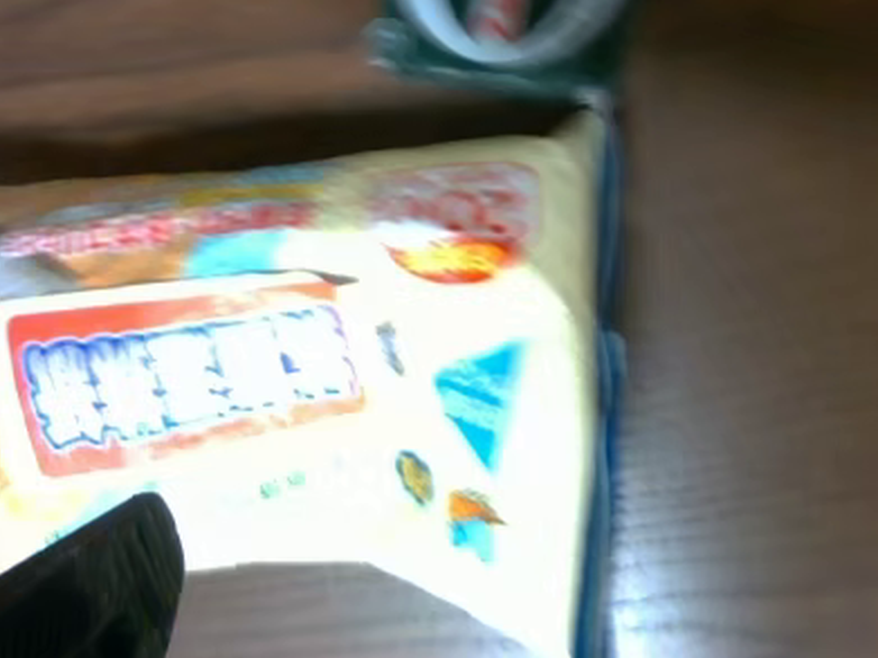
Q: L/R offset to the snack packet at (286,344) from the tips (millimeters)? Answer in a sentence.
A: The left-right offset of the snack packet at (286,344) with respect to the end effector is 62 mm left.
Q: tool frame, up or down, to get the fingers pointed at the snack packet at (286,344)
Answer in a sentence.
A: In the gripper's own frame, the vertical direction toward the snack packet at (286,344) is down.
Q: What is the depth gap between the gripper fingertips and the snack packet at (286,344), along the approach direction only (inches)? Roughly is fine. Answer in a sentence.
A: The axial distance from the jaws to the snack packet at (286,344) is 3 in.
